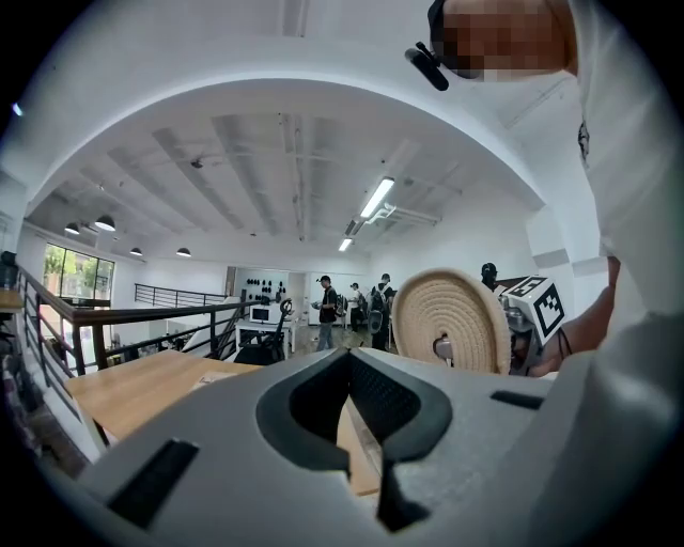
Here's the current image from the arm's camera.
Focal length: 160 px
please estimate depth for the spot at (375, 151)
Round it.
About 2.2 m from the camera.
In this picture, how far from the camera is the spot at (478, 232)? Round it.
The camera is 2.1 m from the spot at (478, 232).
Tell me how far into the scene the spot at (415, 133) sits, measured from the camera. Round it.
Its depth is about 1.7 m.
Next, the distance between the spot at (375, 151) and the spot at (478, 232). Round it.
About 2.1 m.
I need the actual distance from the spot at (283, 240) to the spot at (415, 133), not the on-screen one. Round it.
I get 5.5 m.
